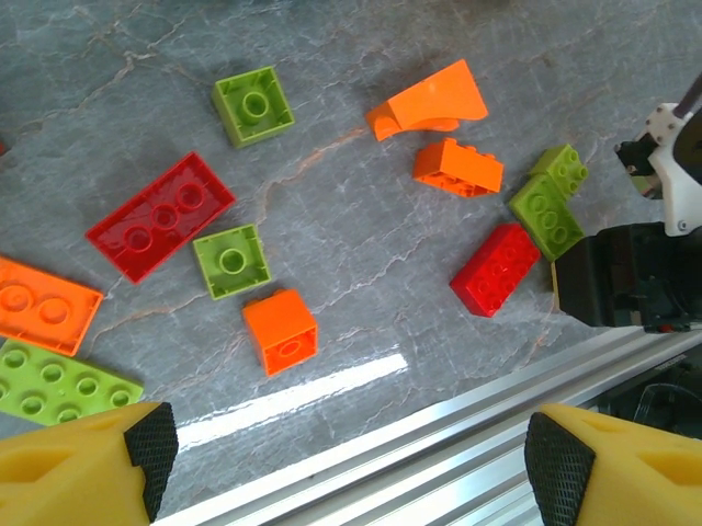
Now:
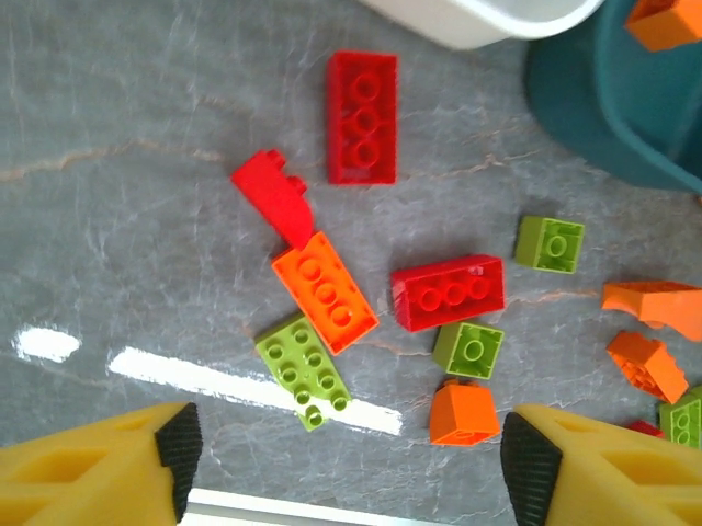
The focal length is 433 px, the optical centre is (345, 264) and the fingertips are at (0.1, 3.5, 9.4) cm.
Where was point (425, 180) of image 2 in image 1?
[65, 118]
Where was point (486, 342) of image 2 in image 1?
[243, 245]
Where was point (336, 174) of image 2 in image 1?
out of view
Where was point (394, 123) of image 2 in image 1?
out of view
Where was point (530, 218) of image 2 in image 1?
[213, 93]
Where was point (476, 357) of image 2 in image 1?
[242, 266]
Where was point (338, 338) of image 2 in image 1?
[68, 335]
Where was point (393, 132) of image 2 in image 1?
out of view
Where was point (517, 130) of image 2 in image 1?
[141, 10]
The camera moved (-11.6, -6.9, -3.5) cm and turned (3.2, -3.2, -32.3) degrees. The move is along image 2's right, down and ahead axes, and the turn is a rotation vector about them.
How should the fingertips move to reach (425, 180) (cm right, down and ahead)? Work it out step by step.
Same point in image 1: (65, 118)
Lens distortion: small
Corrected for the turn = (65, 118) rotated by (-3.2, 3.2, 32.3) degrees = (210, 34)
Shift in x = 210 − 425 = -215 px
Pixels from centre = 210 − 345 = -135 px
Depth = (focal length × move right − pixels from centre × move ahead) / shift = (433 × (-11.6) − (-135) × (-3.5)) / (-215) = (-5022.8 − 472.5) / (-215) = -5495.3 / (-215) = 25.6 cm
Right of the camera = (x − centre x) × depth / focal length = (425 − 345) × 25.6 / 433 = 4.7 cm
Down from the camera = (y − centre y) × depth / focal length = (180 − 264) × 25.6 / 433 = -5.0 cm
Offset = (right, down, depth) − fingertips = (4.7, -5.0, 25.6) − (0.1, 3.5, 9.4) = (4.6, -8.5, 16.2) cm
If I closed now, would that point be between the fingertips? no
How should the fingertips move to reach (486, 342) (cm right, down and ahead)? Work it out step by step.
Same point in image 1: (243, 245)
Lens distortion: small
Corrected for the turn = (243, 245) rotated by (-3.2, 3.2, 32.3) degrees = (286, 224)
Shift in x = 286 − 486 = -200 px
Pixels from centre = 286 − 345 = -59 px
Depth = (focal length × move right − pixels from centre × move ahead) / shift = (433 × (-11.6) − (-59) × (-3.5)) / (-200) = (-5022.8 − 206.5) / (-200) = -5229.3 / (-200) = 26.1 cm
Right of the camera = (x − centre x) × depth / focal length = (486 − 345) × 26.1 / 433 = 8.5 cm
Down from the camera = (y − centre y) × depth / focal length = (342 − 264) × 26.1 / 433 = 4.7 cm
Offset = (right, down, depth) − fingertips = (8.5, 4.7, 26.1) − (0.1, 3.5, 9.4) = (8.4, 1.2, 16.7) cm
If I closed now, would that point be between the fingertips? no
